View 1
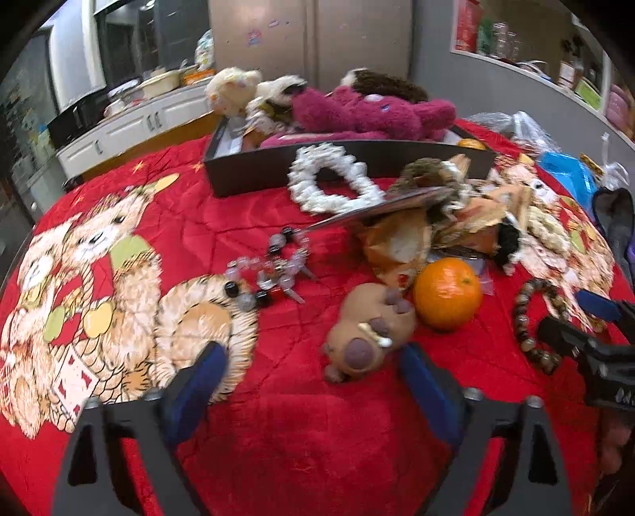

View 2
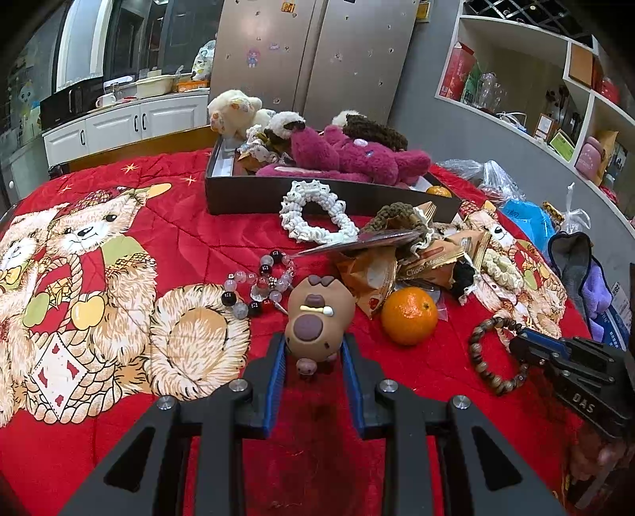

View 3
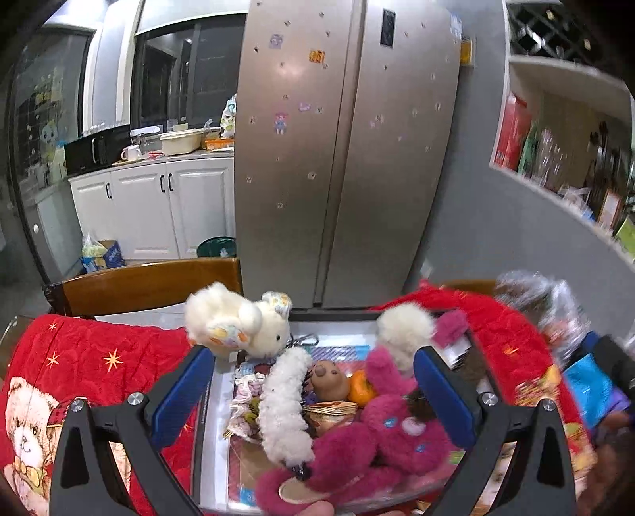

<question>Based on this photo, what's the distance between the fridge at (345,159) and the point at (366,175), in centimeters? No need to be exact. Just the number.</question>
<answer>11</answer>
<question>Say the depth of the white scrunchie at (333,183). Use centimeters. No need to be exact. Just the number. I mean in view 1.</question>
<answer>19</answer>
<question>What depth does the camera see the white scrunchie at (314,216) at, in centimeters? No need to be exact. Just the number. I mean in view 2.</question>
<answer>23</answer>
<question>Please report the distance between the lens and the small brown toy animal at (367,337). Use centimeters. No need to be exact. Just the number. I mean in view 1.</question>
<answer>9</answer>
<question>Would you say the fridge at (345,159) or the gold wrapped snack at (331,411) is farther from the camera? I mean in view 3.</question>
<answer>fridge</answer>
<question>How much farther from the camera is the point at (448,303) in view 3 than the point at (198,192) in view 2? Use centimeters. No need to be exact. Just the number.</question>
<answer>8</answer>
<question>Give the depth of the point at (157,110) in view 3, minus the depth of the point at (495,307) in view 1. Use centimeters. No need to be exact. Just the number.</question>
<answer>111</answer>
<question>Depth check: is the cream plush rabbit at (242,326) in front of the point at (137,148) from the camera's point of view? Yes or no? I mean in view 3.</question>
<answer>Yes</answer>
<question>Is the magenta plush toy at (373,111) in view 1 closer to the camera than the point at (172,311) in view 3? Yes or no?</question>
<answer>Yes</answer>
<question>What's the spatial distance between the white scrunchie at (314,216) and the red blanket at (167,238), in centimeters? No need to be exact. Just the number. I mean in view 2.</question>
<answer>14</answer>
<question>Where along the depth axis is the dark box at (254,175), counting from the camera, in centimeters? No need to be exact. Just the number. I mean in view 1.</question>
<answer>19</answer>
